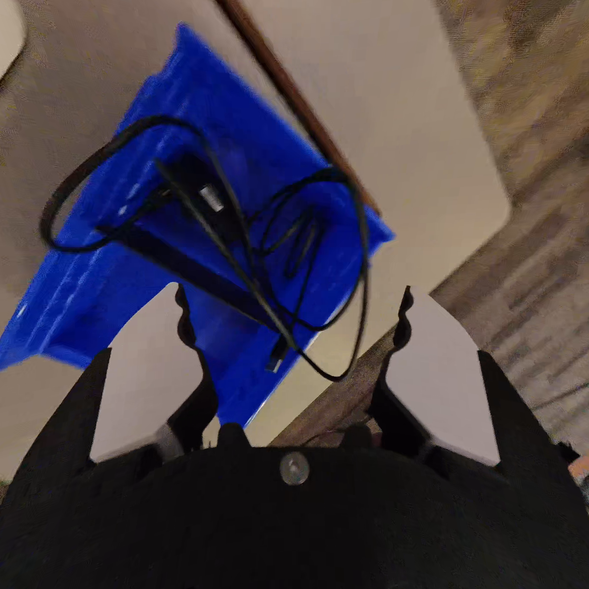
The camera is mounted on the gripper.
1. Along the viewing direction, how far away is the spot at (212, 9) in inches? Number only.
8.7
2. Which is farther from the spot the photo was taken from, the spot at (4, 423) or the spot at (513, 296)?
spot at (513, 296)
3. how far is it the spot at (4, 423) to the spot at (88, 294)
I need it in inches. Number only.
8.6
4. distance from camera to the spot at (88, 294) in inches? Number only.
10.3
